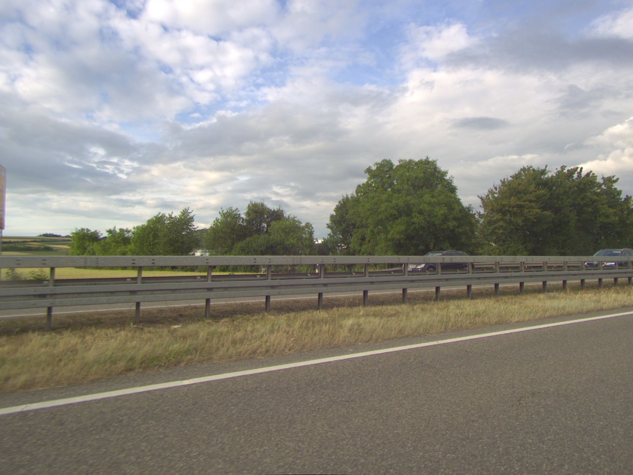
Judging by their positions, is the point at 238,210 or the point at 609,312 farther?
the point at 238,210

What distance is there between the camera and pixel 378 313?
7975mm

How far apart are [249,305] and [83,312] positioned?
10.8 feet

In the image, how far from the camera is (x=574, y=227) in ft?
130

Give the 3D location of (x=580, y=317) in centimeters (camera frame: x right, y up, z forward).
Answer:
(540, -158, 803)

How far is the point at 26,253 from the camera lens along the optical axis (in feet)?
20.7

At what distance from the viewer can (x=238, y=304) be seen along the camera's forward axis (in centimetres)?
894

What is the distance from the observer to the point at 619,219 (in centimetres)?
4292

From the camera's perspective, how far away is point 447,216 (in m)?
33.5

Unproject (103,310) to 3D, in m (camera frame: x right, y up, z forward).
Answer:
(-4.26, -1.40, 7.72)

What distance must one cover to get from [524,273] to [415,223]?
69.1ft

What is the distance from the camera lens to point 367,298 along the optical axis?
10474 millimetres

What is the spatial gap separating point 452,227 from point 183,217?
153 ft

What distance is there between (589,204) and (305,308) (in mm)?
39560

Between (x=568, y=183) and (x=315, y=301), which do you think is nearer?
(x=315, y=301)

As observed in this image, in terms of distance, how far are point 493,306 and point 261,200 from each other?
70.1 metres

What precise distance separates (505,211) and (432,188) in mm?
6226

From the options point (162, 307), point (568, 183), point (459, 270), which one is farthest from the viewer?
point (568, 183)

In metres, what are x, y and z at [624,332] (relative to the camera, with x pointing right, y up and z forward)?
(5.32, -1.57, 6.78)

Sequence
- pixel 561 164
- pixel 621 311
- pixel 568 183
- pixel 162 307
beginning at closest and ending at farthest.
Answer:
1. pixel 162 307
2. pixel 621 311
3. pixel 568 183
4. pixel 561 164

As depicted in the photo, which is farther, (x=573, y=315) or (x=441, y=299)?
(x=441, y=299)

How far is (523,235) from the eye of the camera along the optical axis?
35.3 meters

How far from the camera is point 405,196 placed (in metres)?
33.6
